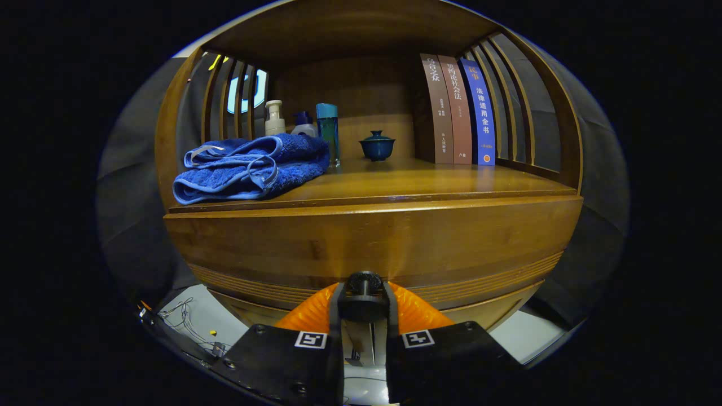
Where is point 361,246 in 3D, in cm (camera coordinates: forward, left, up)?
(11.5, 0.2, -2.6)

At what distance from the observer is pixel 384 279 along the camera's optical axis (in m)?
0.12

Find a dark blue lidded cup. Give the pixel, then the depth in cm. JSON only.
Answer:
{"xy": [377, 146], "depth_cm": 32.4}

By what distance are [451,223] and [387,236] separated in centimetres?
4.2

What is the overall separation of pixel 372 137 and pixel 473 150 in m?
0.20

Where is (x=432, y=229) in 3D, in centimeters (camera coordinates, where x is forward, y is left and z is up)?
(10.9, -4.2, -1.3)

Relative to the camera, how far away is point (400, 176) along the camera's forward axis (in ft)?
0.61

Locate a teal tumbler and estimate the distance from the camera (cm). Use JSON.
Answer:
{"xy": [328, 133], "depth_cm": 29.8}

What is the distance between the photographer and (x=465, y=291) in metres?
0.12

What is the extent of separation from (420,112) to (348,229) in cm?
34.4

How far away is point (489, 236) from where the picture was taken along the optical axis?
0.11 metres

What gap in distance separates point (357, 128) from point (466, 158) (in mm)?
269

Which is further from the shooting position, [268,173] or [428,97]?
[428,97]

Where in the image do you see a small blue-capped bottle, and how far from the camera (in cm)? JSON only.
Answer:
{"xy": [303, 124], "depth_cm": 31.6}

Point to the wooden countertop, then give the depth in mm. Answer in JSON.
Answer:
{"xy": [439, 180], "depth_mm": 157}

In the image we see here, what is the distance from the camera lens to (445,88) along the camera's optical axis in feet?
0.74

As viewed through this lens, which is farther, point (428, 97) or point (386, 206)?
point (428, 97)

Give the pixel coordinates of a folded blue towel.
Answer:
(251, 166)

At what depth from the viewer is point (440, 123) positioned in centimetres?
25.8

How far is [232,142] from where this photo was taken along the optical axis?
210 millimetres

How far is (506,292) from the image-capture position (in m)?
0.12

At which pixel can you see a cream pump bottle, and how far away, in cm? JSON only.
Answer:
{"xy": [274, 117], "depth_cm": 29.6}

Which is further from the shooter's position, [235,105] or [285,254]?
[235,105]
